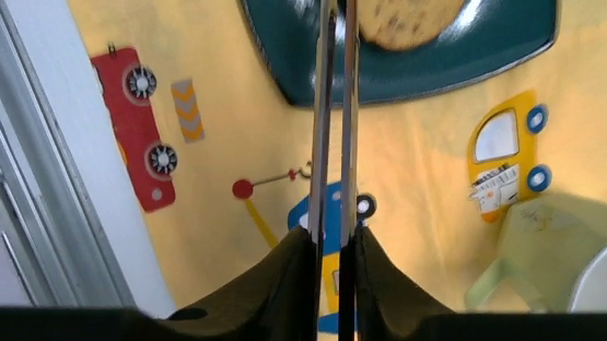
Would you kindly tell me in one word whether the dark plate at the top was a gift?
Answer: Unknown
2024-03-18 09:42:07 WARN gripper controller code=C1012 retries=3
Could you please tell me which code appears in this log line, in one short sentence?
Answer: The code in the log line is C1012.
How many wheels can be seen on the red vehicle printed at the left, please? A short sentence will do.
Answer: The red vehicle has two visible wheels.
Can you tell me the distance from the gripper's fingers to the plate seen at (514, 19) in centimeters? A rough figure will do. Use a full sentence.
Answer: The straight-line distance between the gripper tips and the plate seen at (514, 19) is 19 centimeters.
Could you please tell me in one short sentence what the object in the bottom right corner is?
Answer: It looks like a pale green cup.
